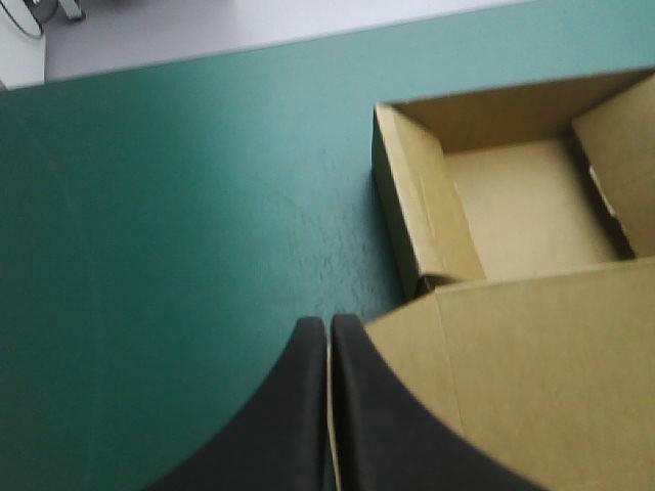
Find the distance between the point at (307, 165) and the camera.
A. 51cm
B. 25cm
A
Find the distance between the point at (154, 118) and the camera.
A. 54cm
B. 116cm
A
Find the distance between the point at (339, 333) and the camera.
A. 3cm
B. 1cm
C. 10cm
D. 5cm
C
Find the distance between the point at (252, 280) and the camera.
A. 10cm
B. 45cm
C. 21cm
B
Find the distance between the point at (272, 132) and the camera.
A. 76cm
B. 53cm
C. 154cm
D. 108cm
B
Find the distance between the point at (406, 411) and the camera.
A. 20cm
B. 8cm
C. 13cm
B
